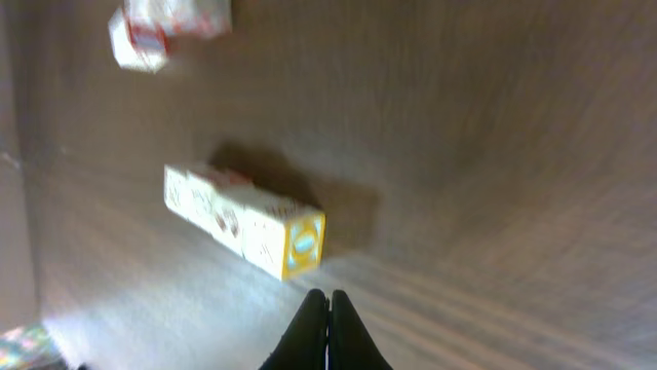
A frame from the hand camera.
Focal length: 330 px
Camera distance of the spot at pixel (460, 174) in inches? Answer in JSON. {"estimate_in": 5.4}
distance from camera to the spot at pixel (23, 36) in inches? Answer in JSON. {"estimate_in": 24.1}
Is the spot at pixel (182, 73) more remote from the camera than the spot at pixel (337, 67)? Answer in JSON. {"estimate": true}
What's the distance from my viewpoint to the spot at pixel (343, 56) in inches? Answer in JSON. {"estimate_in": 6.6}
